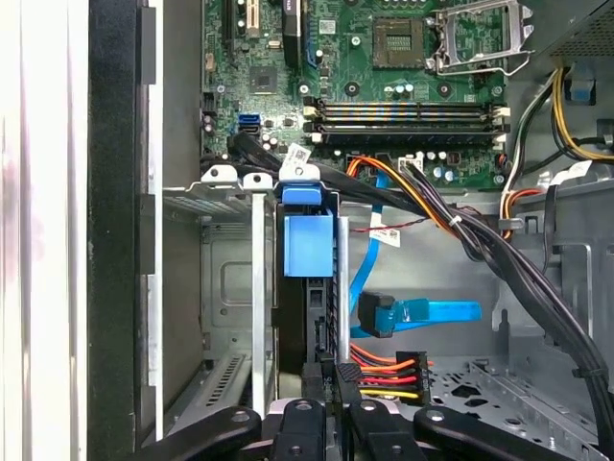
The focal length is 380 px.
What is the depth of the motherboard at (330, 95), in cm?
30.5
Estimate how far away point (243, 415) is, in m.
0.107
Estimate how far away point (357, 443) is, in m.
0.100
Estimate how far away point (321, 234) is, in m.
0.162
